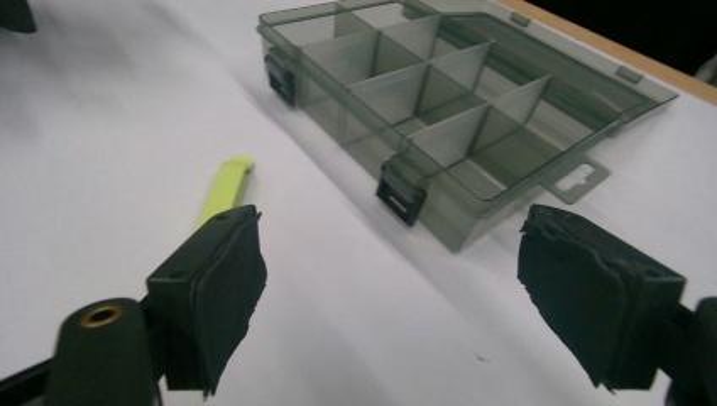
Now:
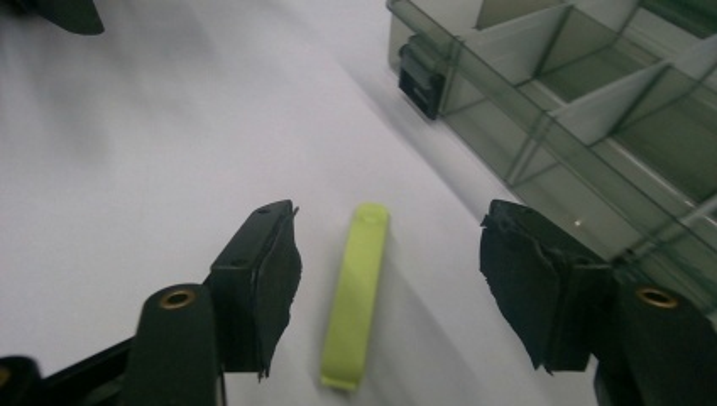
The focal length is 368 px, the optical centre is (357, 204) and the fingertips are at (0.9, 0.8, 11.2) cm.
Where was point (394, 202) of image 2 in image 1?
[260, 156]
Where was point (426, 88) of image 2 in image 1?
[283, 82]
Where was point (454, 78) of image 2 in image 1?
[301, 77]
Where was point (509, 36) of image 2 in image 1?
[339, 50]
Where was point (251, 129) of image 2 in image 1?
[158, 116]
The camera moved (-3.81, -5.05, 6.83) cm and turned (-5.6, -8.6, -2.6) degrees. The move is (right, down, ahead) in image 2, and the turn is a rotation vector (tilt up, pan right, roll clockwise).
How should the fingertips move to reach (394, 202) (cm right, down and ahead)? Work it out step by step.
In image 1: (260, 156)
Lens distortion: small
Without the rotation = (260, 156) rotated by (5.6, 8.6, 2.6) degrees = (319, 118)
Shift in y = 118 − 202 = -84 px
Pixels from centre = 118 − 204 = -86 px
Depth = (focal length × move down − pixels from centre × move ahead) / shift = (368 × (-5.05) − (-86) × 6.83) / (-84) = (-1858.4 − (-587.38)) / (-84) = -1271.02 / (-84) = 15.1 cm
Right of the camera = (x − centre x) × depth / focal length = (394 − 357) × 15.1 / 368 = 1.5 cm
Down from the camera = (y − centre y) × depth / focal length = (202 − 204) × 15.1 / 368 = -0.1 cm
Offset = (right, down, depth) − fingertips = (1.5, -0.1, 15.1) − (0.9, 0.8, 11.2) = (0.6, -0.9, 3.9) cm
Between the fingers? no
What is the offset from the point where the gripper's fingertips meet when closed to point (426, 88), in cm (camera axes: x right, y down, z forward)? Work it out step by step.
In image 1: (283, 82)
Lens distortion: small
Without the rotation = (283, 82) rotated by (5.6, 8.6, 2.6) degrees = (344, 41)
Shift in x = 344 − 426 = -82 px
Pixels from centre = 344 − 357 = -13 px
Depth = (focal length × move right − pixels from centre × move ahead) / shift = (368 × (-3.81) − (-13) × 6.83) / (-82) = (-1402.08 − (-88.79)) / (-82) = -1313.29 / (-82) = 16.0 cm
Right of the camera = (x − centre x) × depth / focal length = (426 − 357) × 16.0 / 368 = 3.0 cm
Down from the camera = (y − centre y) × depth / focal length = (88 − 204) × 16.0 / 368 = -5.0 cm
Offset = (right, down, depth) − fingertips = (3.0, -5.0, 16.0) − (0.9, 0.8, 11.2) = (2.1, -5.8, 4.8) cm
Between the fingers? no
